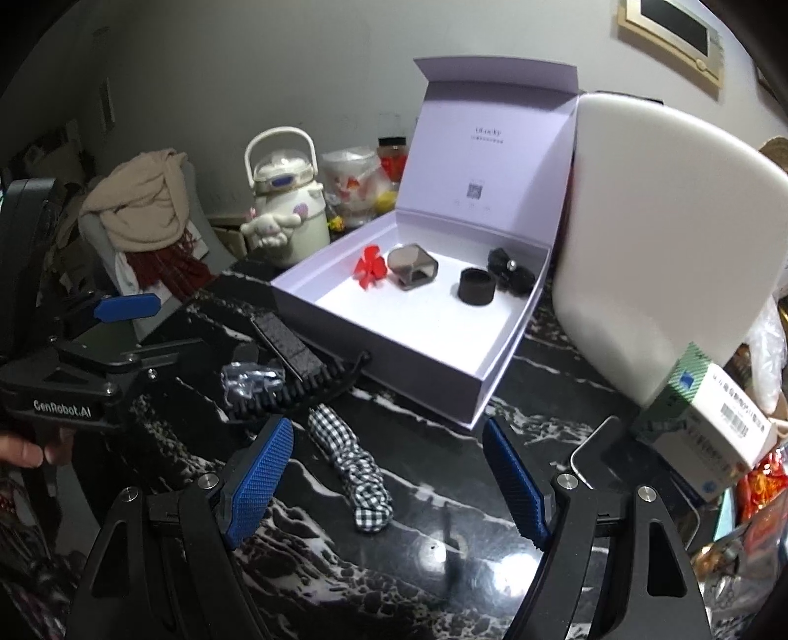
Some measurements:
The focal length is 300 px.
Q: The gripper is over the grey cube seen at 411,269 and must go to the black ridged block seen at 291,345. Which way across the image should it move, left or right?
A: left
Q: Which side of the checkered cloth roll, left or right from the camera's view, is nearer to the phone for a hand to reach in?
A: right
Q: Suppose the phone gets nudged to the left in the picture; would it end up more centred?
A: yes
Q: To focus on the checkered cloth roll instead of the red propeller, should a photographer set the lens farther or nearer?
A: nearer
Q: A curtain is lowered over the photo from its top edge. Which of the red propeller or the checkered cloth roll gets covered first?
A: the red propeller
